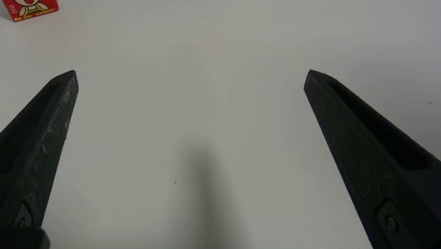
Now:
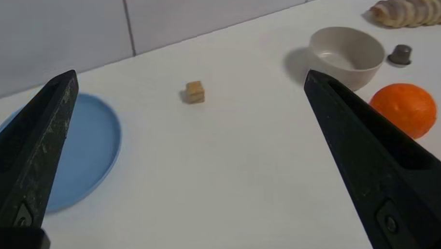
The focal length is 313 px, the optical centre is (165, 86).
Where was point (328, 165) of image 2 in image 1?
out of view
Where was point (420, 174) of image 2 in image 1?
on the gripper
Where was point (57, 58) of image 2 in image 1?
out of view
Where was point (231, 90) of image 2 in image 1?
out of view
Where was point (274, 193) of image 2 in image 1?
[417, 9]
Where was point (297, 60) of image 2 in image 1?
out of view
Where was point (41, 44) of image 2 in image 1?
out of view
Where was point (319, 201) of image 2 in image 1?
out of view
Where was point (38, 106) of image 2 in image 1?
on the gripper
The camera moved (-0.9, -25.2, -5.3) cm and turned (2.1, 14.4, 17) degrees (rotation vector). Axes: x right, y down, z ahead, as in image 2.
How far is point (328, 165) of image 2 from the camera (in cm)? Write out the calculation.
Match in image 1: out of view, so can't triangulate
Depth ≈ 41.3 cm
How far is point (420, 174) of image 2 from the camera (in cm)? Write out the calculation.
Match in image 1: it moves with the camera, so can't triangulate
Depth ≈ 7.3 cm
